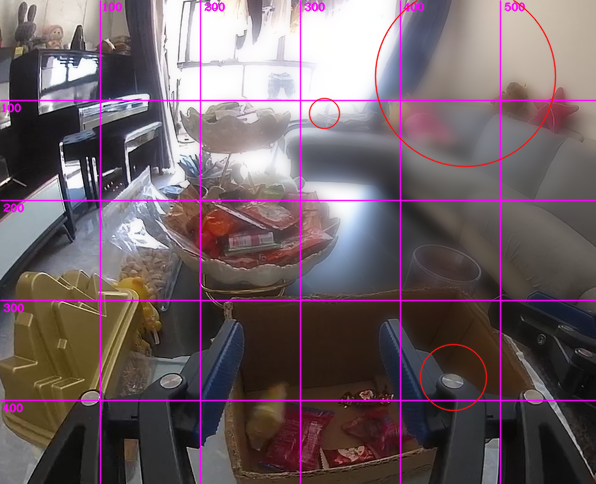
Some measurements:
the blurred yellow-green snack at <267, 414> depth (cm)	23.2
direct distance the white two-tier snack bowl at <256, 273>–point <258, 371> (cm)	12.5
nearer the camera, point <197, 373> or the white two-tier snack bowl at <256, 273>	point <197, 373>
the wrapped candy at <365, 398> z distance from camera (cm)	28.5
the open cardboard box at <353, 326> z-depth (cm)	26.6
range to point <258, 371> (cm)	28.3
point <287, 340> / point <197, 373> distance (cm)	19.1
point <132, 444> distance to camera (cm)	21.2
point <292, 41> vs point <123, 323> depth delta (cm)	305.3
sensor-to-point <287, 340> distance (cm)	26.3
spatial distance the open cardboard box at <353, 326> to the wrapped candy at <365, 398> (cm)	9.6
